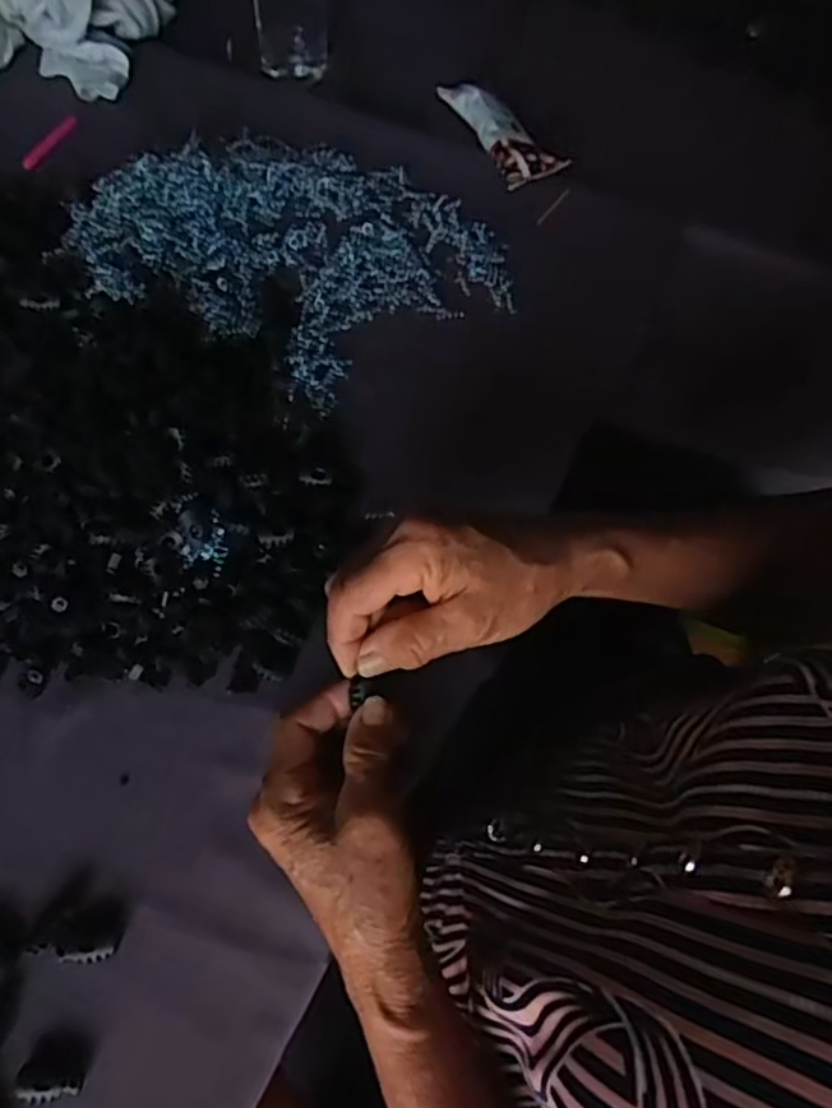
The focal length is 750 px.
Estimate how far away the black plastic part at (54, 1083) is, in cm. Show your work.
Edge pixels: (15, 1082), (81, 1092)
Physical size ≈ 2.9 cm
Apparent size = √((81 − 15)² + (1092 − 1082)²) = 67 px
Depth = focal length × physical size ÷ apparent size = 750 × 2.9 ÷ 67 = 32.5 cm
